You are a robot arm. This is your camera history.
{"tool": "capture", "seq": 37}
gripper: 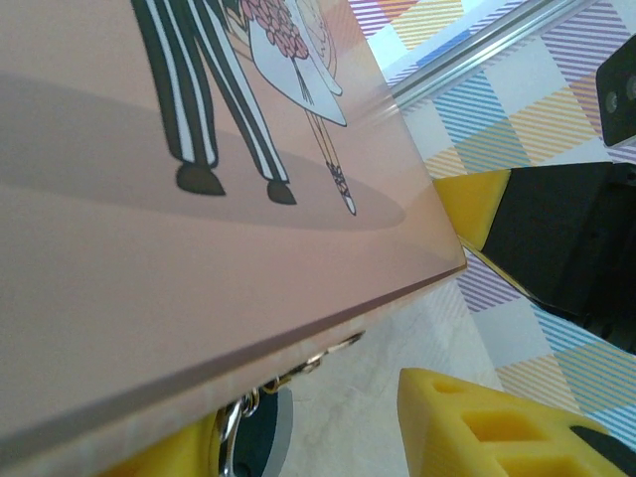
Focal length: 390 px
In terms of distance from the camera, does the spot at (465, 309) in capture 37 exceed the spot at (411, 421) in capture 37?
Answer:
yes
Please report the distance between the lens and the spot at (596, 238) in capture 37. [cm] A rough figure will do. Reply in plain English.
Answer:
The spot at (596, 238) in capture 37 lies at roughly 15 centimeters from the camera.
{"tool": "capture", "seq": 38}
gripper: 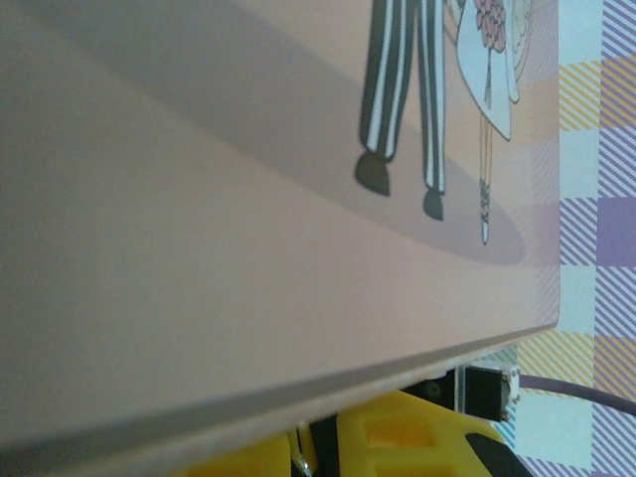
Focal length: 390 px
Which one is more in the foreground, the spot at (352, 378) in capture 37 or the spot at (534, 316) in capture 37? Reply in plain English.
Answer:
The spot at (352, 378) in capture 37 and the spot at (534, 316) in capture 37 differ in depth, and the closer of them is the spot at (352, 378) in capture 37.
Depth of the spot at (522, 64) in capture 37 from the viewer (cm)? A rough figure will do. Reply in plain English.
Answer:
The estimated depth of the spot at (522, 64) in capture 37 from the camera is 60 centimeters.
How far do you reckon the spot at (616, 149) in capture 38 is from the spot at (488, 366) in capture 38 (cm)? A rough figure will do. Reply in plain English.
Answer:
The segment joining the spot at (616, 149) in capture 38 and the spot at (488, 366) in capture 38 has a length of 46 centimeters.
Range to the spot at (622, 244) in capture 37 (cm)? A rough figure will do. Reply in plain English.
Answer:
Looking through the camera, the spot at (622, 244) in capture 37 is about 15 centimeters away.
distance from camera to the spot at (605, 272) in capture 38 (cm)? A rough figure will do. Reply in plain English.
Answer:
The photo places the spot at (605, 272) in capture 38 at a depth of 50 centimeters.
